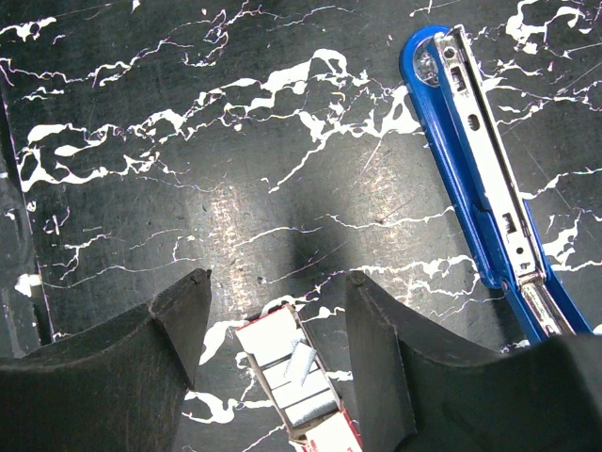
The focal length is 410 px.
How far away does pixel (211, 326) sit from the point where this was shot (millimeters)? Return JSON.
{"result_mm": 253}
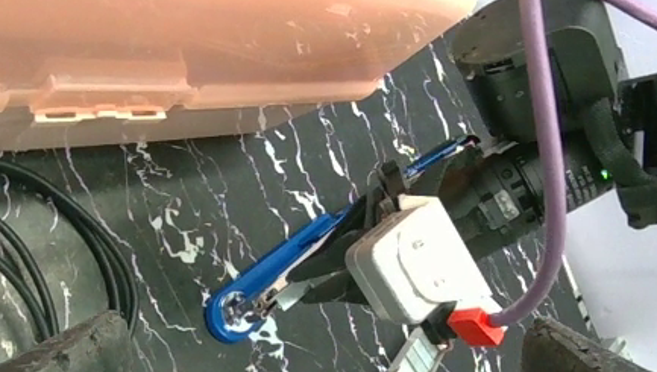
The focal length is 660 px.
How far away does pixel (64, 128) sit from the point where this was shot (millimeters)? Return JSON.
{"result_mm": 347}
